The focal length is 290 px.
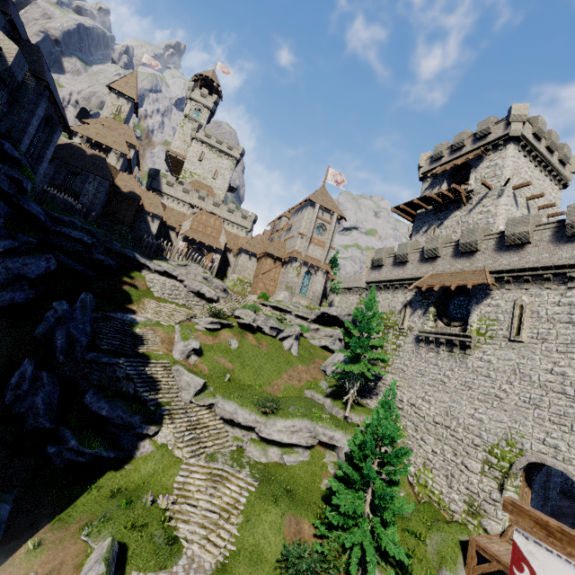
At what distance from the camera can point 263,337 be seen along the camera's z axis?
30375 millimetres

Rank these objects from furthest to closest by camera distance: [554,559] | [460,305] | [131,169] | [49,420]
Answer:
[131,169], [460,305], [49,420], [554,559]

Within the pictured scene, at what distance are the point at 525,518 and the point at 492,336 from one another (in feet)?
45.8

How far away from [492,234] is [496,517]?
54.3 feet

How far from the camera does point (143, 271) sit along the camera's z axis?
30391mm

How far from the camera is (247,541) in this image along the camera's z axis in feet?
42.0

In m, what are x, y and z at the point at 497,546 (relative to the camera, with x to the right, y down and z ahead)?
(9.66, 11.94, 13.24)

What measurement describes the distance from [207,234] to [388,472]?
36733 millimetres

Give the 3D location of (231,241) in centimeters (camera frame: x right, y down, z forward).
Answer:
(-916, -755, 4691)

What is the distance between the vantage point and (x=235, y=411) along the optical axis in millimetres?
19531

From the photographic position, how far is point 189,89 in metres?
63.6

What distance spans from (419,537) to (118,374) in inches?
758

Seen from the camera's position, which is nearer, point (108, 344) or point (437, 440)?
point (437, 440)

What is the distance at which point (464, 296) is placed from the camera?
21.3 m

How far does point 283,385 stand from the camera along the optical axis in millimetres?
25906

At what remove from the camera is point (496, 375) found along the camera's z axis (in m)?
17.1

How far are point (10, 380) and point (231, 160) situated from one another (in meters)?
58.9

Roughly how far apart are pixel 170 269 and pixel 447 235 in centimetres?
2727

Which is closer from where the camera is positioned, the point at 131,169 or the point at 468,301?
the point at 468,301

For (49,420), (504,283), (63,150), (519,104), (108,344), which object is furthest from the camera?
(63,150)

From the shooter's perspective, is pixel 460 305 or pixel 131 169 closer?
pixel 460 305

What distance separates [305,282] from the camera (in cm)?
4222

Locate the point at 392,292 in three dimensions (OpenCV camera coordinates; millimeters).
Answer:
(9727, 459, 26719)
